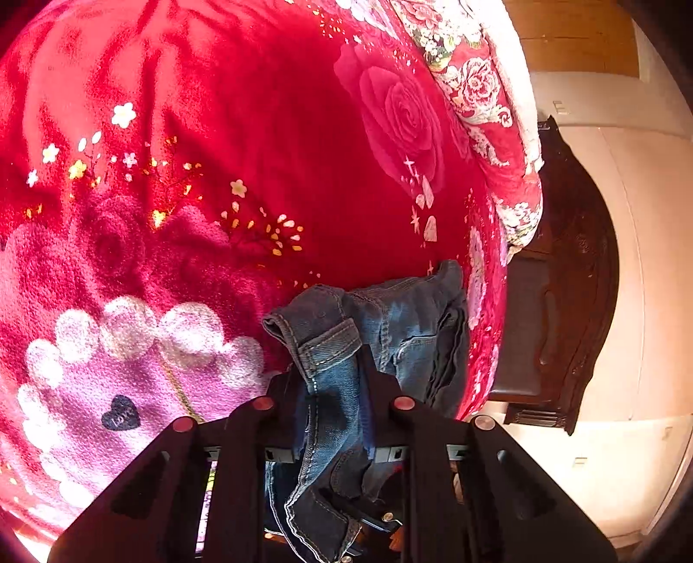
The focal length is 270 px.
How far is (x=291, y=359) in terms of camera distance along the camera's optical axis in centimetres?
14.8

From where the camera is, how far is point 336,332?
12.1cm

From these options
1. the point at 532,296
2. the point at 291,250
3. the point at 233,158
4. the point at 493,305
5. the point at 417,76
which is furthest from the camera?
the point at 532,296

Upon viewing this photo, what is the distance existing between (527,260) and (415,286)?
129.8 cm

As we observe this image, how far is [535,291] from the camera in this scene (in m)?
1.05

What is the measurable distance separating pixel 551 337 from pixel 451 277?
1.15 m

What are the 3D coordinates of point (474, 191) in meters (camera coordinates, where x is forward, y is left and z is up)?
(0.562, -0.346, 0.227)

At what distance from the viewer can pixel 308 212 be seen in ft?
0.54

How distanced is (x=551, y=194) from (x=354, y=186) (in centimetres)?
159.3

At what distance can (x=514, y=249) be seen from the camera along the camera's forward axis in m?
1.09

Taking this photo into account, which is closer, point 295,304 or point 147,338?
point 147,338

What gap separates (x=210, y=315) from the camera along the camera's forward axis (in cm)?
11.3

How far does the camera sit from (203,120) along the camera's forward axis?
10.6cm

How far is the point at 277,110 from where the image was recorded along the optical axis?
0.459ft

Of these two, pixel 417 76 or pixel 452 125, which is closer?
pixel 417 76

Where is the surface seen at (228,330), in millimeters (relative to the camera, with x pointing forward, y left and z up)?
(120, 50, -22)

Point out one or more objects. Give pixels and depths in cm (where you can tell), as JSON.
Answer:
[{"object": "band", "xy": [334, 347]}, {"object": "flowery quilt", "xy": [485, 95], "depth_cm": 40.1}]

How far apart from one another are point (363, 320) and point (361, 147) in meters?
0.15
